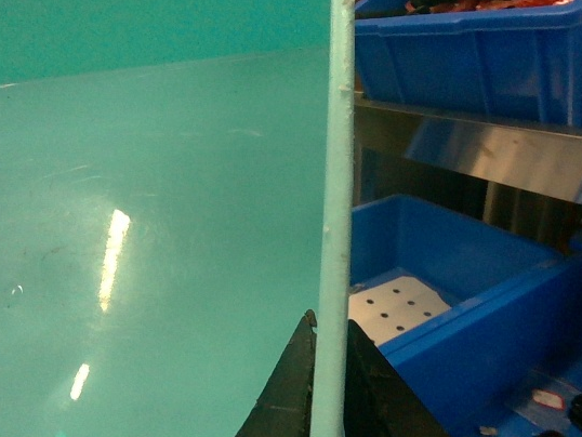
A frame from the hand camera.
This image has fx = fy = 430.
(1) Who's farther from the camera here, the spot at pixel (294, 384) or the box at (134, 233)? Reply in plain English.
Solution: Farther: the box at (134, 233)
(2) How far away does the spot at pixel (130, 225) sit from the point where this was shot? Reply in plain English.
Solution: The spot at pixel (130, 225) sits about 18.2 cm away.
(3) Say the depth of the spot at pixel (473, 106). Reply in plain English.
Solution: It's about 58.3 cm away.
(4) Which is farther from the spot the photo was taken from, the spot at pixel (531, 289) or the spot at pixel (0, 196)? Reply in plain English.
Solution: Probably the spot at pixel (531, 289).
(5) I need the actual distance from the box at (134, 233) to the spot at pixel (531, 289), not the on-screen one. Reply in plain English.
Solution: About 55.0 cm apart.
(6) Is the spot at pixel (184, 385) nearer to the camera than the spot at pixel (581, 436), or the other way round? Reply in plain English.
Solution: The spot at pixel (184, 385), it seems.
